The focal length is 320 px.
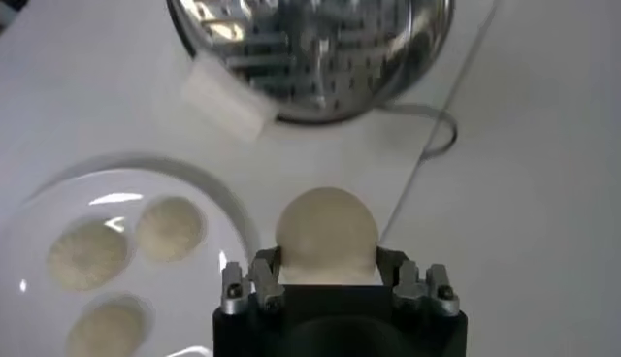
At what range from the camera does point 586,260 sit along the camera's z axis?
439 millimetres

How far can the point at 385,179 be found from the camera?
41.0 cm

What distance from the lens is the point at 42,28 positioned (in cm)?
37.6

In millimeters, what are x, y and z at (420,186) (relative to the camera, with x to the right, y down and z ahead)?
(140, 9, 416)

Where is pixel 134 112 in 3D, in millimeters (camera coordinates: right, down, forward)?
(-224, -84, 393)

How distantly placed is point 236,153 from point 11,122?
259 mm

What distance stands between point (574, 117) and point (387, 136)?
0.283 meters

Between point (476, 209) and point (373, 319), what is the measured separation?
0.348m

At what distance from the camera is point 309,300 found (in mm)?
153

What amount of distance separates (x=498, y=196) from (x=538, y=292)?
0.139 meters

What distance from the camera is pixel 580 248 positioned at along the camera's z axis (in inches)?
17.20

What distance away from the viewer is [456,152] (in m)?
0.425

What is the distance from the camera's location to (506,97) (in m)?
0.438

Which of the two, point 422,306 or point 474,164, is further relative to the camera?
point 474,164

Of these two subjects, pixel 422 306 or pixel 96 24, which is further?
pixel 96 24

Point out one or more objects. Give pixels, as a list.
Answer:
- bun (327, 236)
- plate (199, 267)

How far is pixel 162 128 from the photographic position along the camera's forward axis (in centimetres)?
39.9
